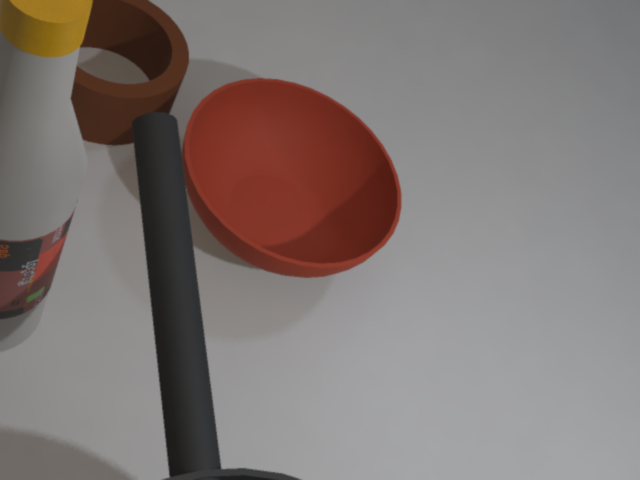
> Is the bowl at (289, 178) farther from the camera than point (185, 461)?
Yes
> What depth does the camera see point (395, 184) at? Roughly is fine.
57 centimetres
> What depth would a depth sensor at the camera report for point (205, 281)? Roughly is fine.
53 centimetres
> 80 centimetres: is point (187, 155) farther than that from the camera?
No
